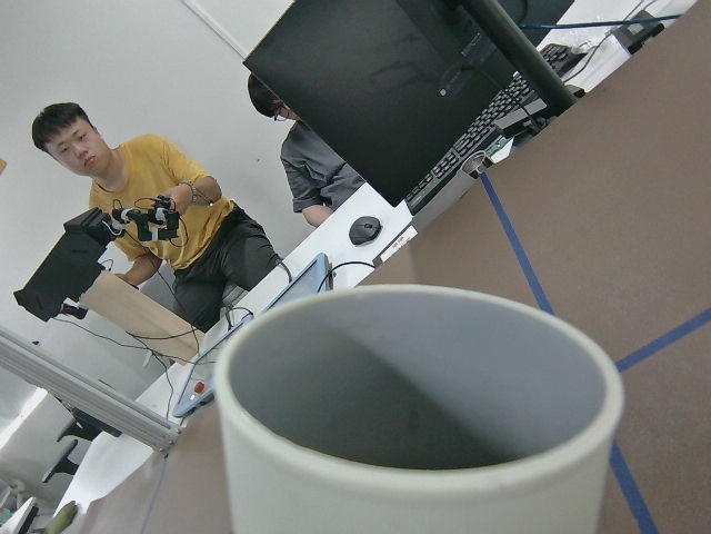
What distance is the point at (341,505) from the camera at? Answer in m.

0.079

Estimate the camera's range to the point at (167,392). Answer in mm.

1724

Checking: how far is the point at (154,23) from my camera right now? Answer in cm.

238.4

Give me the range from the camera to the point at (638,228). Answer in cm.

46.2

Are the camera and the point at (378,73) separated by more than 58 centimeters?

yes

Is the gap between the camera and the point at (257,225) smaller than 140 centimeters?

no

